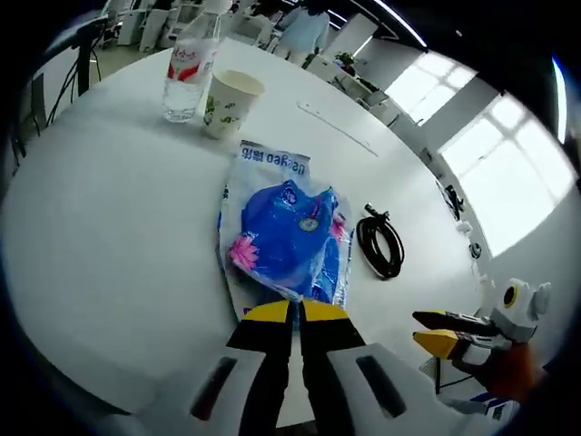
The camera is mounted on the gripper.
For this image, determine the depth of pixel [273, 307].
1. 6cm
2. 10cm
2.
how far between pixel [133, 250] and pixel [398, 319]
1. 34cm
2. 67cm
1.
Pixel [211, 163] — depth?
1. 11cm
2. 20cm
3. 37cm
2.
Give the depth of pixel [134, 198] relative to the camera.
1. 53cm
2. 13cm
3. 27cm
2.
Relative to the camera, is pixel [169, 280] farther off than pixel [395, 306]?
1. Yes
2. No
2.
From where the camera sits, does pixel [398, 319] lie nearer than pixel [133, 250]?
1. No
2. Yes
1.
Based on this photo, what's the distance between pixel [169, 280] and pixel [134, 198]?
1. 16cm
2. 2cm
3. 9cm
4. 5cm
3.
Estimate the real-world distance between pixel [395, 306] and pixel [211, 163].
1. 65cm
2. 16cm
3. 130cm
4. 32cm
4.
